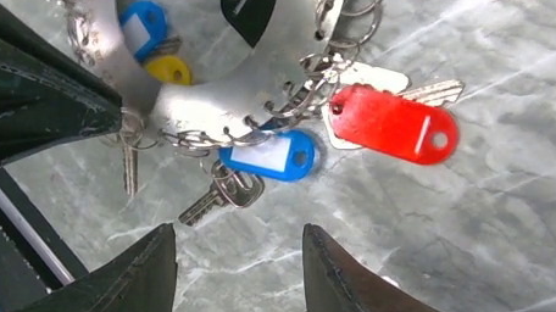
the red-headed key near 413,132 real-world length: 0.05 meters
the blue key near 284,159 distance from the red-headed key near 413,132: 0.05 meters
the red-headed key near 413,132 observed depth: 0.17 meters
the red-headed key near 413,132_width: 0.02 meters
